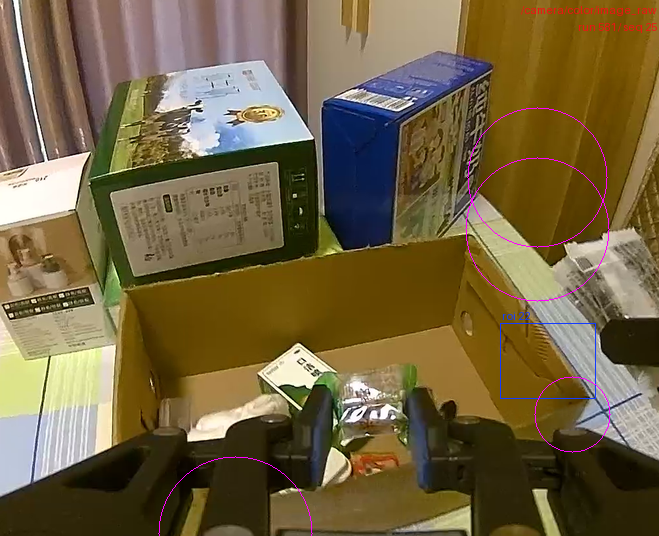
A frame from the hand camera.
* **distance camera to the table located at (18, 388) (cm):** 47.2
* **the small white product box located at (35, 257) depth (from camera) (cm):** 43.0
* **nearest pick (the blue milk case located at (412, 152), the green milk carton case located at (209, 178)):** green milk carton case
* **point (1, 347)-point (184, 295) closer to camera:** point (184, 295)
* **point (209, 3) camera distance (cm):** 122.3
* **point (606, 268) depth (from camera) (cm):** 19.8
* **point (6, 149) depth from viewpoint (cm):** 122.1
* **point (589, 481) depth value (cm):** 6.9
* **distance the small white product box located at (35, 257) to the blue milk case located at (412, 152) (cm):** 40.5
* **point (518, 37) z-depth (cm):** 66.1
